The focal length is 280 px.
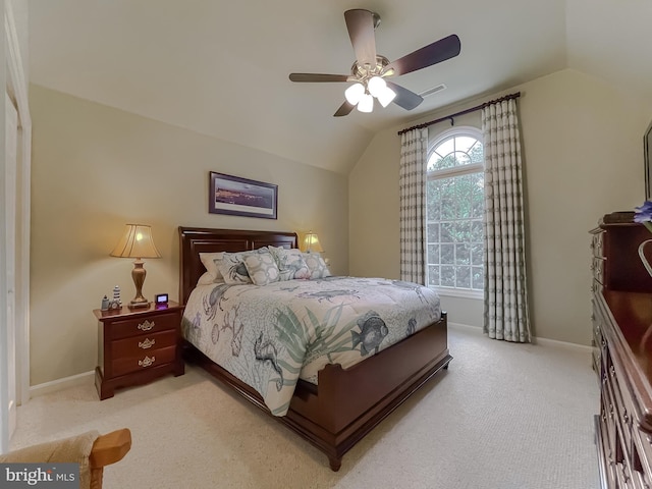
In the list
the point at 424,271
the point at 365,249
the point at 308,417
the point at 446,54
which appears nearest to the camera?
the point at 308,417

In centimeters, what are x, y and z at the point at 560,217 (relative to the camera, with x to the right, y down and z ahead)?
(270, -31, 322)

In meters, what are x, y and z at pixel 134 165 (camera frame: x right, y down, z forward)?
(-1.93, -0.80, 2.83)

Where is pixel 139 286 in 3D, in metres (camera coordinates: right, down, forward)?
(-1.71, 0.39, 2.57)

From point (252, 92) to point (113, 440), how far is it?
348 cm

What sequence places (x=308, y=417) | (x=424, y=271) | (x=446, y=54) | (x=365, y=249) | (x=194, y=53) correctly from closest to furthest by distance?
(x=308, y=417), (x=446, y=54), (x=194, y=53), (x=424, y=271), (x=365, y=249)

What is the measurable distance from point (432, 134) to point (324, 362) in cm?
386

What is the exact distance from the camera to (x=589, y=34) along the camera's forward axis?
7.72 feet

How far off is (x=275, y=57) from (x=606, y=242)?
3.26 metres

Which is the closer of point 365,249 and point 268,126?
point 268,126

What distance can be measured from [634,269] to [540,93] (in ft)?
8.24

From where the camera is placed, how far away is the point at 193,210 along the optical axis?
327 cm

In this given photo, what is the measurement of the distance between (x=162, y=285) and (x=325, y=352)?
2.23m

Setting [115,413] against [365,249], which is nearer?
[115,413]

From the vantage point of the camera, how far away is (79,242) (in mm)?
2508

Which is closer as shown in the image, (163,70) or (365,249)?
(163,70)

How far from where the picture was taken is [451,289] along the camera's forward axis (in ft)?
13.3

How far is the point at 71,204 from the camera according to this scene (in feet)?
8.09

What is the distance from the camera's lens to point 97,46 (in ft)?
7.62

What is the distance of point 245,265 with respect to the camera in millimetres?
2895

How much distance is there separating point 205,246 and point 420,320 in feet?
8.05

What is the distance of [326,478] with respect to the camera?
1.46 m

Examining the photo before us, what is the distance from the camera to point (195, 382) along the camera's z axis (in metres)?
2.50
